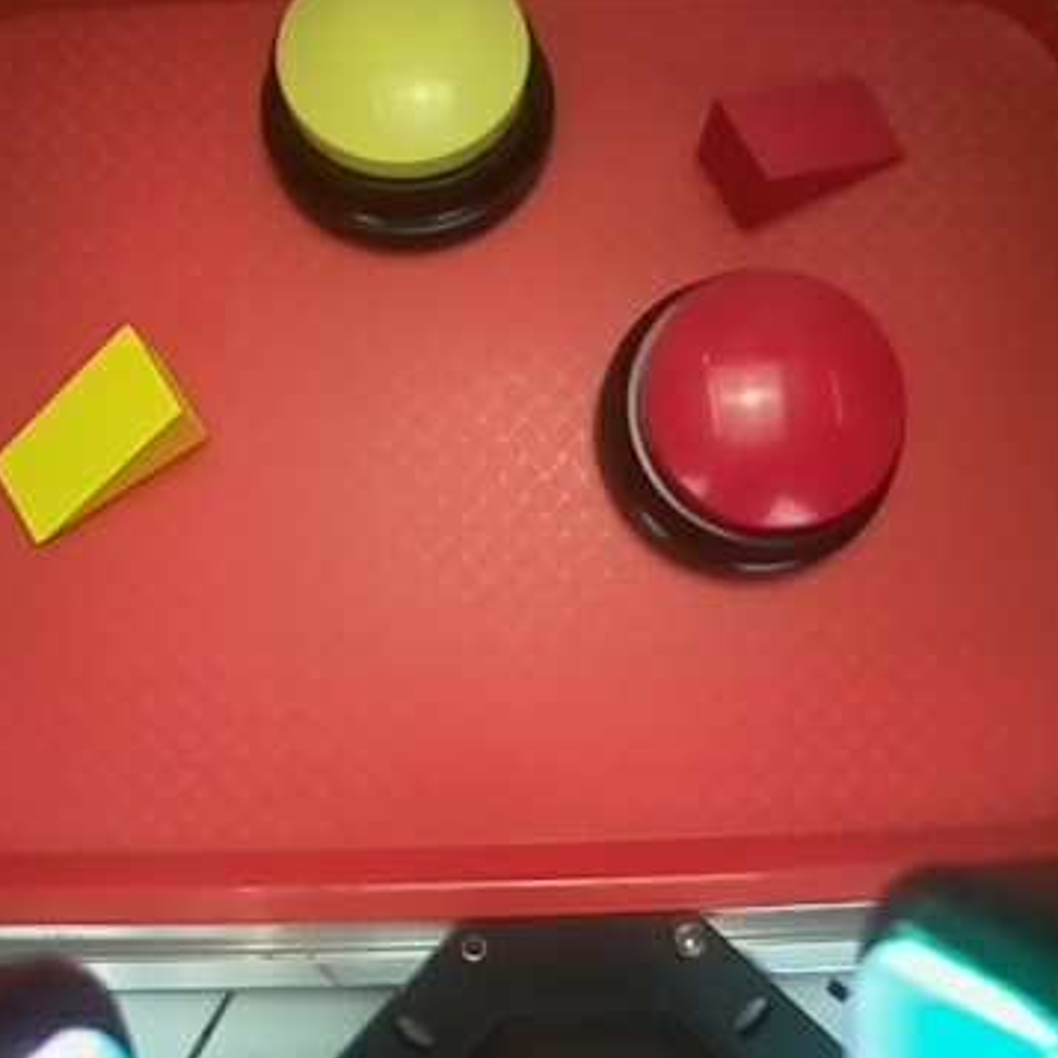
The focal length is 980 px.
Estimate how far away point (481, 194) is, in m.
0.279
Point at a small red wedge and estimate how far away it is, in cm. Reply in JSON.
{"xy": [798, 146], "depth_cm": 28.0}
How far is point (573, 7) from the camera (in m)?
0.299
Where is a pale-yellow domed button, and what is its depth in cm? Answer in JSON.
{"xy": [404, 78], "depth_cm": 26.1}
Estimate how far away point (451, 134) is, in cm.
26.2
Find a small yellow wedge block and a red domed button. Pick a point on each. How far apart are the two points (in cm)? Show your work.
Small yellow wedge block: pixel (99, 434), depth ≈ 26.9 cm
Red domed button: pixel (760, 413), depth ≈ 25.6 cm
Offset in the image plane ≈ 18.0 cm
Depth offset = 26.9 − 25.6 = 1.3 cm
Total distance = √(offset in the image plane² + depth offset²) = √(18.0² + 1.3²) = 18.0 cm
